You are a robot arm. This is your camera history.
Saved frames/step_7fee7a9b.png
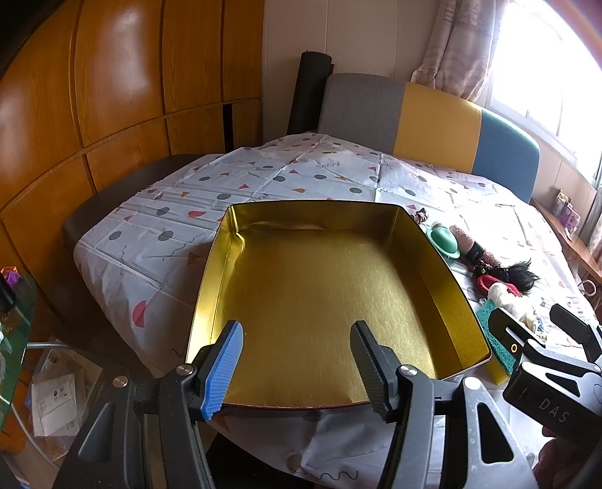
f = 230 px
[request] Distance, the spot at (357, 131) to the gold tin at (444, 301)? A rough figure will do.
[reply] 930 millimetres
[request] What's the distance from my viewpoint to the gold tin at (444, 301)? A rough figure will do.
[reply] 236 millimetres
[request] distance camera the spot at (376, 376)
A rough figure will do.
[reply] 77 millimetres
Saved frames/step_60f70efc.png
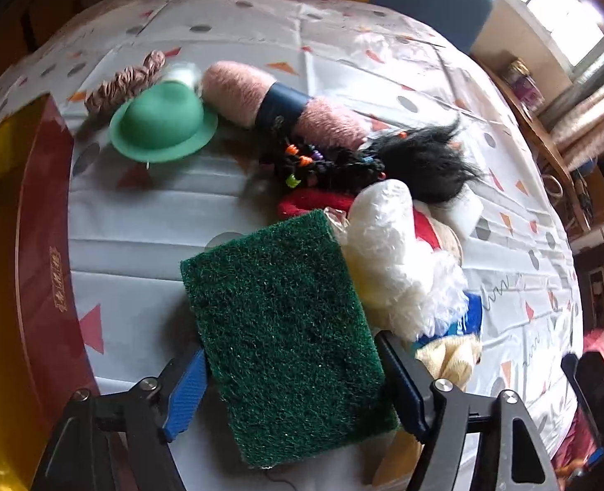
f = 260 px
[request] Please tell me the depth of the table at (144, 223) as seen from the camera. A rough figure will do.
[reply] 126 millimetres
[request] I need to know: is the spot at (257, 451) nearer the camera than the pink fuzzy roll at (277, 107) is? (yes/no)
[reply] yes
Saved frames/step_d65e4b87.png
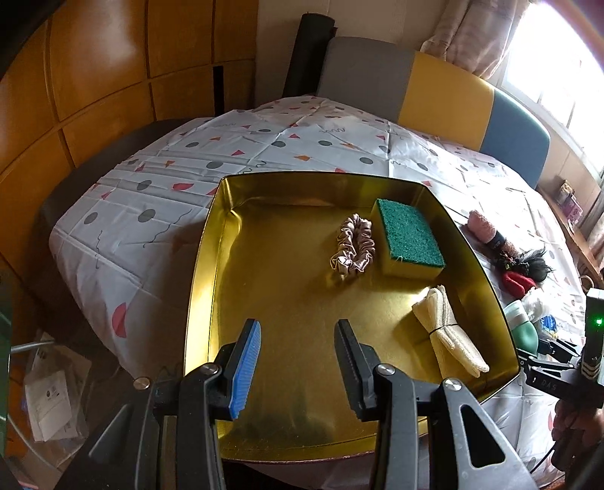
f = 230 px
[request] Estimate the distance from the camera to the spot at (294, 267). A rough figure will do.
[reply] 236 millimetres
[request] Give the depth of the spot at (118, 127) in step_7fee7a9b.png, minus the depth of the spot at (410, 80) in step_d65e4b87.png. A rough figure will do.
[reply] -87 millimetres
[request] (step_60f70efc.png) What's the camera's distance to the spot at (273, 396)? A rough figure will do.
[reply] 82 millimetres
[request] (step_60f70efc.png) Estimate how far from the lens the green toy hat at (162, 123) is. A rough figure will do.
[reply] 121 millimetres
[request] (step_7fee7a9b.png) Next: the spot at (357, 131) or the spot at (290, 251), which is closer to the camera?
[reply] the spot at (290, 251)
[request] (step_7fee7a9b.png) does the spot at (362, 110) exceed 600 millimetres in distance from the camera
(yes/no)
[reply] yes
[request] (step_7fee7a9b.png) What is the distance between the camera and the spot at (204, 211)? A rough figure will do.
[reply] 409 millimetres
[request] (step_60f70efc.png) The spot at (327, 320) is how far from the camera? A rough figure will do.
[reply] 90 millimetres
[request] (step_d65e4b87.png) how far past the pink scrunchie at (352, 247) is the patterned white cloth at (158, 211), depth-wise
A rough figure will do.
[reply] 51 millimetres
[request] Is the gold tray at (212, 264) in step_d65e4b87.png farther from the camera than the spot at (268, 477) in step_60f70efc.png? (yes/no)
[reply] yes
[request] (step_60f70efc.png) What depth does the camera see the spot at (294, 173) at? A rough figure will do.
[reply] 140 millimetres
